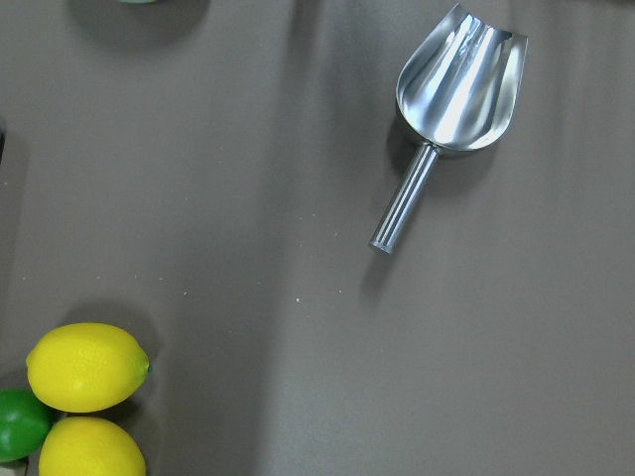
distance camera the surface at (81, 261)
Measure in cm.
It's about 40.2 cm away.
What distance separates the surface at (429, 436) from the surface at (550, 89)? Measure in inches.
About 12.8 in apart.
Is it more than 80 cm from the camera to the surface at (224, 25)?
no
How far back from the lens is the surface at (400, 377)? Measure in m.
Roughly 0.392 m.
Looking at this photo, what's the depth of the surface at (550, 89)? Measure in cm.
That's 41.5 cm.
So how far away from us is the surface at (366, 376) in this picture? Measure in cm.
Roughly 39.2 cm.
